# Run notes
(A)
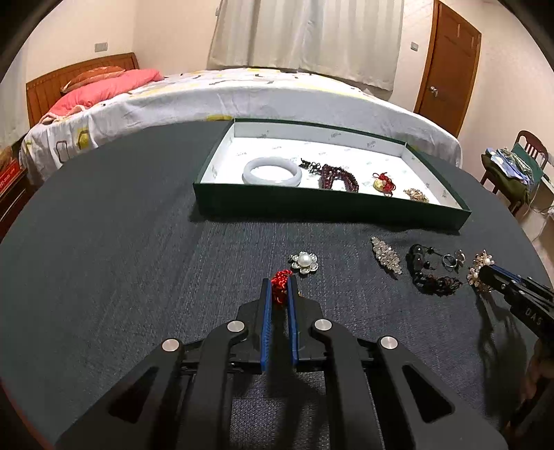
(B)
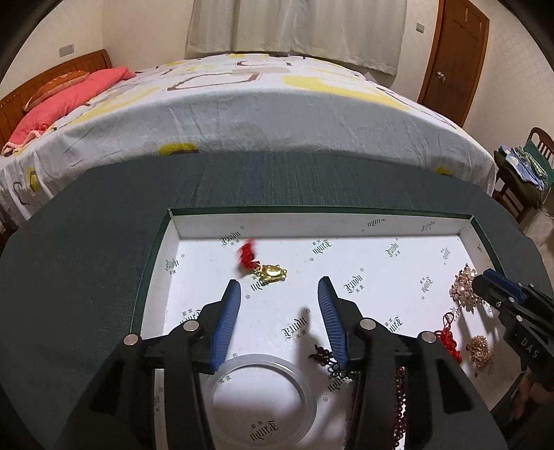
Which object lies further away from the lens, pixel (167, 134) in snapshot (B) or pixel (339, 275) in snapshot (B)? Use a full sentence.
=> Comparing how far pixel (167, 134) in snapshot (B) and pixel (339, 275) in snapshot (B) are from the camera, the farther is pixel (167, 134) in snapshot (B).
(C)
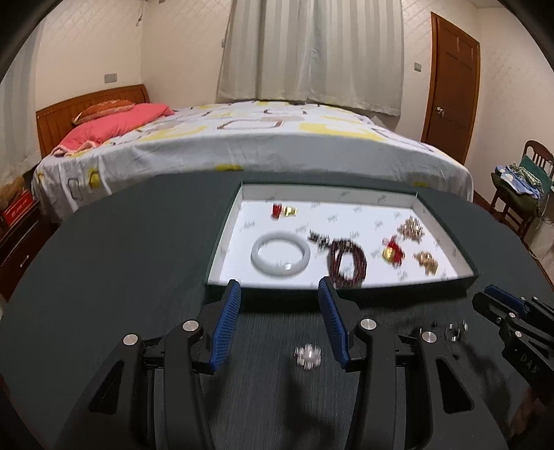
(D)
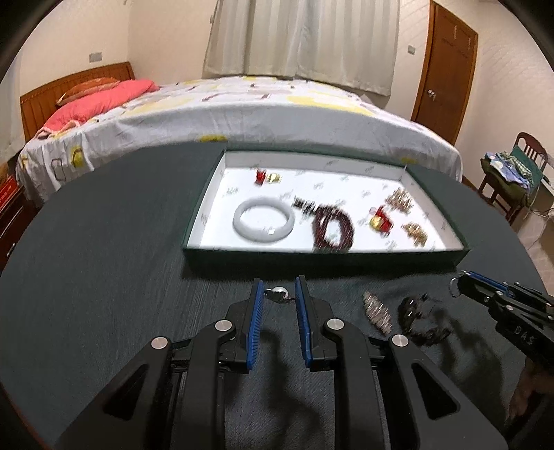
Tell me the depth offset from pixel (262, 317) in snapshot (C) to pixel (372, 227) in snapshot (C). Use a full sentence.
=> Along the optical axis, pixel (372, 227) in snapshot (C) lies beyond pixel (262, 317) in snapshot (C) by 11.7 centimeters.
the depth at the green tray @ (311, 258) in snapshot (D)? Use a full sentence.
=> The distance between the camera and the green tray @ (311, 258) in snapshot (D) comes out to 17.5 centimeters.
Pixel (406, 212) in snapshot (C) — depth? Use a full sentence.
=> Pixel (406, 212) in snapshot (C) is at a depth of 34.7 centimeters.
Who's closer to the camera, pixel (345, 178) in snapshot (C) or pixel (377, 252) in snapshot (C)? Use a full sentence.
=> Of pixel (377, 252) in snapshot (C) and pixel (345, 178) in snapshot (C), the one nearer the lens is pixel (377, 252) in snapshot (C).
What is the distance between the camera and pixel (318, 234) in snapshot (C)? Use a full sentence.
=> The camera is separated from pixel (318, 234) in snapshot (C) by 28.3 centimeters.
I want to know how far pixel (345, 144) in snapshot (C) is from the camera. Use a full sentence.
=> Looking through the camera, pixel (345, 144) in snapshot (C) is about 51.4 centimeters away.
